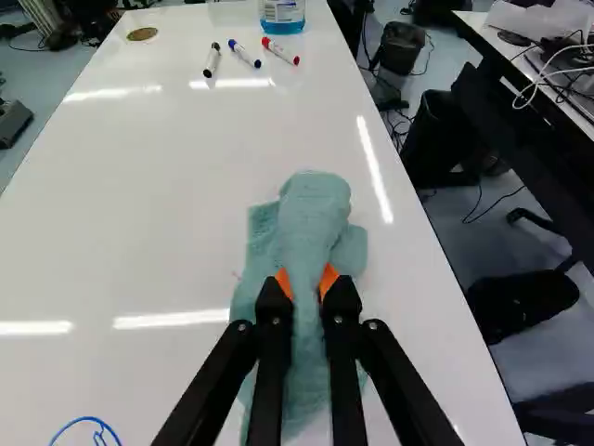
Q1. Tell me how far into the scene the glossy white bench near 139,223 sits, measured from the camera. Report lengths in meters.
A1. The depth of the glossy white bench near 139,223 is 0.282 m.

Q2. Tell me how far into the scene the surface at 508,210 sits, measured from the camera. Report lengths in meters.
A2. The depth of the surface at 508,210 is 1.270 m.

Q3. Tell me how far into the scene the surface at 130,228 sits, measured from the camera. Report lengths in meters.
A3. The depth of the surface at 130,228 is 0.278 m.

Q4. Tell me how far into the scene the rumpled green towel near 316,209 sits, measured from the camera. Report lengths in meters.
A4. The depth of the rumpled green towel near 316,209 is 0.195 m.

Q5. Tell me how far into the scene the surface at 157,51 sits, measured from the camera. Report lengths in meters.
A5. The depth of the surface at 157,51 is 0.496 m.

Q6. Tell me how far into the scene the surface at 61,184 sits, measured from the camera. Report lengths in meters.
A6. The depth of the surface at 61,184 is 0.310 m.

